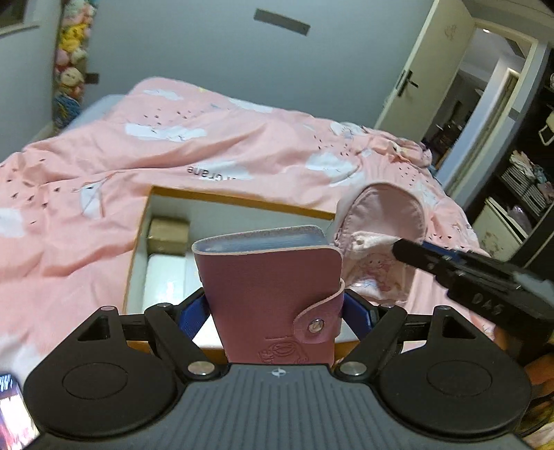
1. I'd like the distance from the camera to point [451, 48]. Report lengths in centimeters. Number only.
150.7
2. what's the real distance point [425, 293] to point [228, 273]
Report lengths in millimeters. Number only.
402
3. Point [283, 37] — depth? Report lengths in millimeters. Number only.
1474
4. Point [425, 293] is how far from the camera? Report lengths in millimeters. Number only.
390
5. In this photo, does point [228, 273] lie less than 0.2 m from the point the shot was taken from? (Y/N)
Y
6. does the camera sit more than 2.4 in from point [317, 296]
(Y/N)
Y
